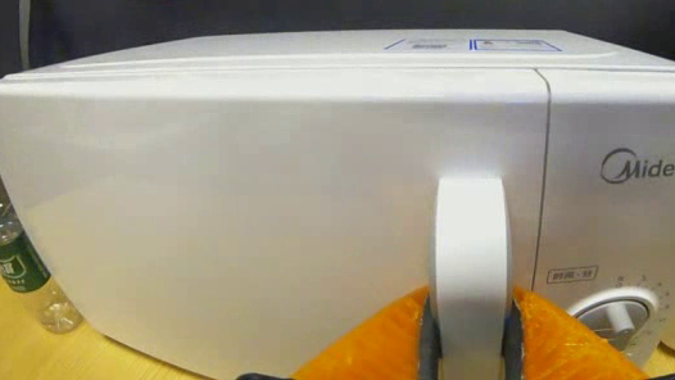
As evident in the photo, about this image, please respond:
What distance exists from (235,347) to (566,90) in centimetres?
20.7

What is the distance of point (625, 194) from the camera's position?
4.16 inches

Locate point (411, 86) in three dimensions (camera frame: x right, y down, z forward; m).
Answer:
(0.020, -0.033, 0.110)

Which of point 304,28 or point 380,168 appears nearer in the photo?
point 380,168

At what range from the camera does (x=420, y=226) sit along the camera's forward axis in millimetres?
130

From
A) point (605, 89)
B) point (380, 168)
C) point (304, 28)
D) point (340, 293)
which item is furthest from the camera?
point (304, 28)

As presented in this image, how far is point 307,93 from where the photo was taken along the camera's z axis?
119 millimetres

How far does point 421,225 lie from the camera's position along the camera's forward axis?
0.130 metres

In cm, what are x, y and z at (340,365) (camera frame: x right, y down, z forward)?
(-0.3, 5.3, 10.2)

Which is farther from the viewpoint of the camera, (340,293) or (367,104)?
(340,293)

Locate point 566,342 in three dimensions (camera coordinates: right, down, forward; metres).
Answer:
(0.057, 0.051, 0.094)

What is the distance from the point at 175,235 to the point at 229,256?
2.7 cm

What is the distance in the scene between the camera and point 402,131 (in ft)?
0.377

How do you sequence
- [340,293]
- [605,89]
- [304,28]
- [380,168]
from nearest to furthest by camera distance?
[605,89] → [380,168] → [340,293] → [304,28]

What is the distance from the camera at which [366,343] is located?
0.366 feet

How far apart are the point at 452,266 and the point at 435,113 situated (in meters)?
0.048

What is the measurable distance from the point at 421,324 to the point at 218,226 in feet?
0.277

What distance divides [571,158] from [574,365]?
2.69 inches

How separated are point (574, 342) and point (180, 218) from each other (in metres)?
0.146

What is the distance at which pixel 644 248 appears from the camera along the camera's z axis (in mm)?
114

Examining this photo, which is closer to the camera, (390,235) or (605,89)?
(605,89)

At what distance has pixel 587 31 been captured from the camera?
43.7 cm

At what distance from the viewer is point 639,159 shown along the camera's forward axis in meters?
0.099
